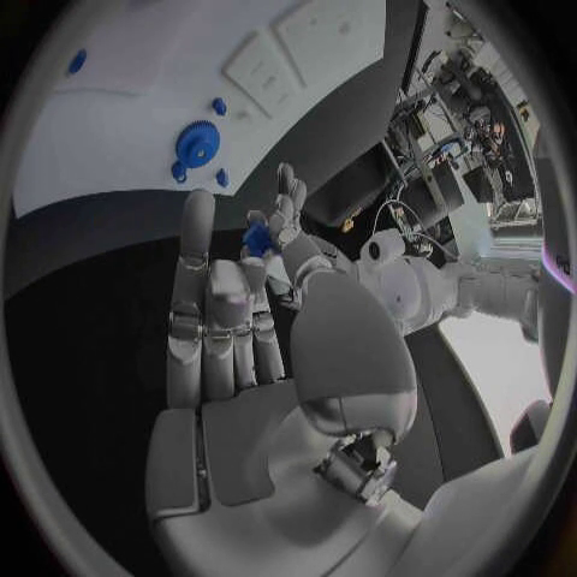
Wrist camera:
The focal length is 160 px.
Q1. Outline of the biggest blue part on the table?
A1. Round with a toothed edge

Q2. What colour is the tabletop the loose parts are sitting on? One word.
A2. White

Q3. How far are the spot at pixel <345, 143> and the blue gear at <197, 144> from each other (m)? Answer in JSON.
A3. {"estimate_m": 0.437}

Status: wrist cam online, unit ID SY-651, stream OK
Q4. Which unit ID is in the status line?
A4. SY-651

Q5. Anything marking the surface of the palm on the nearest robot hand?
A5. The palm is a plain smooth grey with a visible seam line between its panels.

